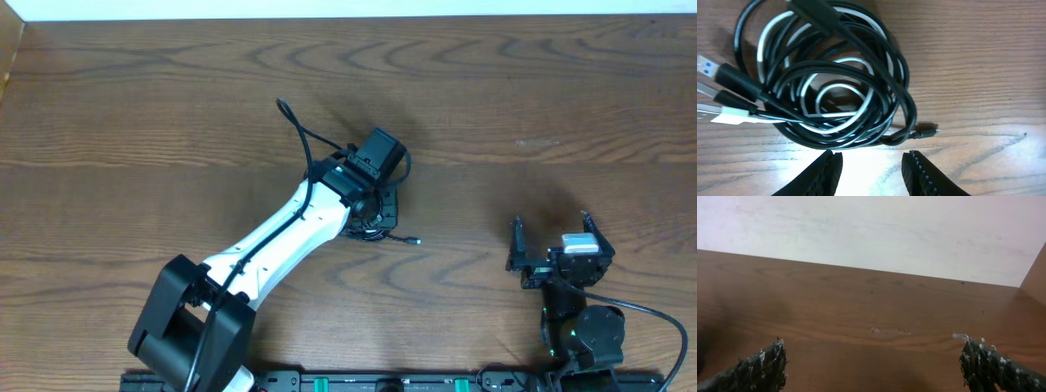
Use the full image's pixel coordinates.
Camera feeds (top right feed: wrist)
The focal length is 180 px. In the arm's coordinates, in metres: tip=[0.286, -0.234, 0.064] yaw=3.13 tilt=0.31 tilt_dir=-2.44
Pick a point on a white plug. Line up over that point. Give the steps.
White plug: at (730, 117)
Going straight down, the gripper lands at: (859, 129)
Error right in the image ≈ -0.078 m
Error up in the image ≈ 0.019 m
Image right, in the arm's axes = (cos(yaw), sin(yaw)) = (cos(3.13), sin(3.13)) = (-1.000, 0.012)
Image up, in the arm's axes = (-sin(yaw), cos(yaw)) = (-0.012, -1.000)
Move = error right × image right + error up × image up = -0.078 × (-1.000, 0.012) + 0.019 × (-0.012, -1.000) = (0.078, -0.020) m
New position = tip + move = (0.286, -0.234) + (0.078, -0.020) = (0.364, -0.254) m
Length of the move = √(0.078² + (-0.020)²) = 0.081 m
Lined up to begin with (within 0.02 m)? 0.081 ≥ 0.02, so no
